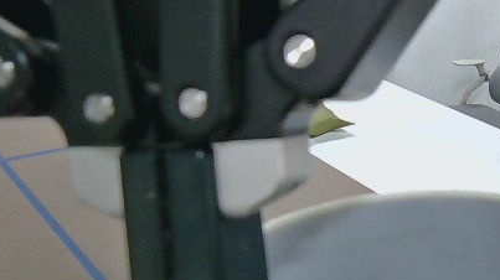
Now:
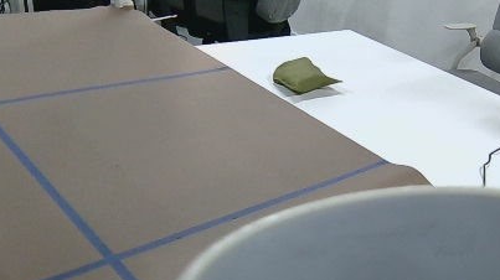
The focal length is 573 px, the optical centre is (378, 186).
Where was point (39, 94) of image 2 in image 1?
[59, 147]
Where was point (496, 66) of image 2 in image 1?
out of view
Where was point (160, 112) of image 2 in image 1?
hidden
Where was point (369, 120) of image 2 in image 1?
[382, 163]
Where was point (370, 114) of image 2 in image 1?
[383, 156]
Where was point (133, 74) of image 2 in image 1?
hidden
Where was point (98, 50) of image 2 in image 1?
hidden
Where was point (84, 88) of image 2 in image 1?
hidden
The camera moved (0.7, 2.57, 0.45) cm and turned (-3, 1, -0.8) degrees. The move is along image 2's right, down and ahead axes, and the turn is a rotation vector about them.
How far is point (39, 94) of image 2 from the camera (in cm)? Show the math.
Match in image 1: (59, 147)
Lens distortion: small
Corrected for the turn = (59, 147) rotated by (3, -1, 0.8) degrees = (45, 112)
Parallax in y = 112 − 94 = 18 px
Pixels from centre = 112 − 186 = -74 px
Depth = (focal length × move down − pixels from centre × move ahead) ÷ parallax = (573 × 2.57 − (-74) × 0.45) ÷ 18 = (1472.61 − (-33.3)) ÷ 18 = 1505.91 ÷ 18 = 83.7 cm
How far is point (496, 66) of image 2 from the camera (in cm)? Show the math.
Match in image 1: out of view, so can't triangulate
Estimated depth ≈ 253.1 cm
